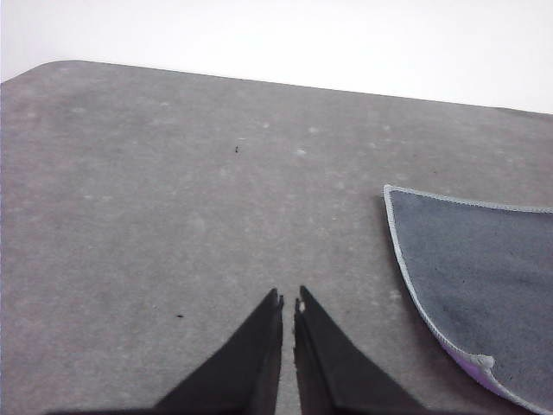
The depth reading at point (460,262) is 331 mm.
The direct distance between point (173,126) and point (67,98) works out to 163 mm.
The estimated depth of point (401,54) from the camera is 695 mm.
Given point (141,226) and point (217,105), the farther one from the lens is point (217,105).
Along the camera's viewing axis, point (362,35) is 679 mm out.
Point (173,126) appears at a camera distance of 504 mm.
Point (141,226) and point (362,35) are 532 mm apart.
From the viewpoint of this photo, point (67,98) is 538 mm away.
